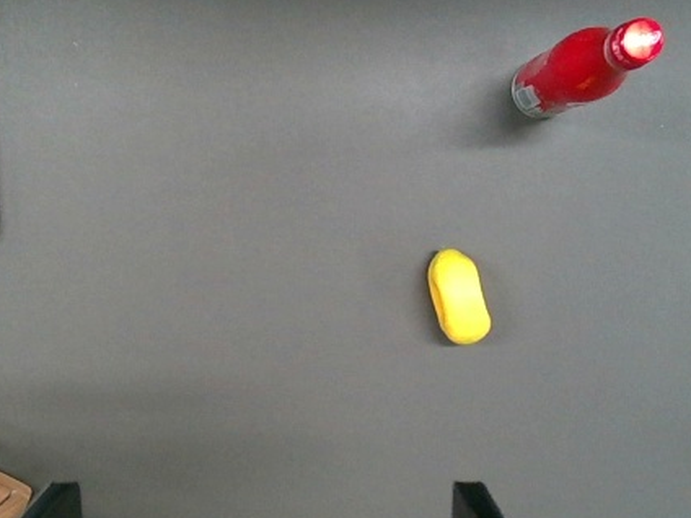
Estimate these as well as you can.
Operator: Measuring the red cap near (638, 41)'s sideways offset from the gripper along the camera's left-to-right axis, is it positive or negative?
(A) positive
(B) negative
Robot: A
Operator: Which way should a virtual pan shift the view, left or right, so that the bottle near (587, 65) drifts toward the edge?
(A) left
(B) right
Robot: A
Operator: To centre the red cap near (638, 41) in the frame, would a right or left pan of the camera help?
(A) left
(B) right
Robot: B
